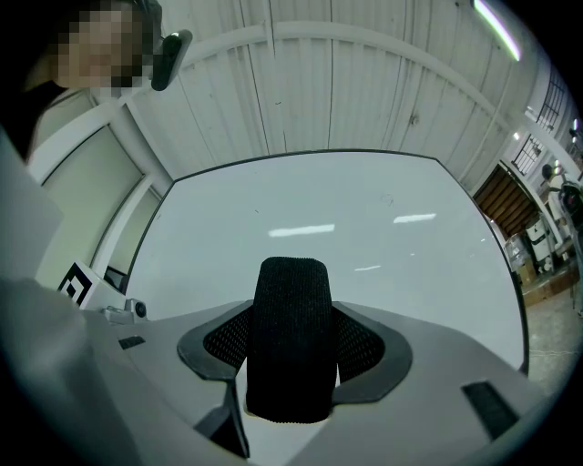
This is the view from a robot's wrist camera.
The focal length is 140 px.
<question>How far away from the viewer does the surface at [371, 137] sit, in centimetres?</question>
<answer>Roughly 138.0 centimetres.</answer>
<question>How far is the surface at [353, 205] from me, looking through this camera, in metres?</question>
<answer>Around 0.291 metres.</answer>
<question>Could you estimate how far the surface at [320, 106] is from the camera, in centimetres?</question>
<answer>Depth: 108.7 centimetres.</answer>
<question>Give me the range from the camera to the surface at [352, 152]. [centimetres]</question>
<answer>Its depth is about 41.0 centimetres.</answer>
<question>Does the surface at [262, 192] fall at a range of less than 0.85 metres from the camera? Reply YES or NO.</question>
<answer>YES.</answer>
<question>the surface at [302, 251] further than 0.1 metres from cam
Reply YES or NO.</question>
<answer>YES.</answer>
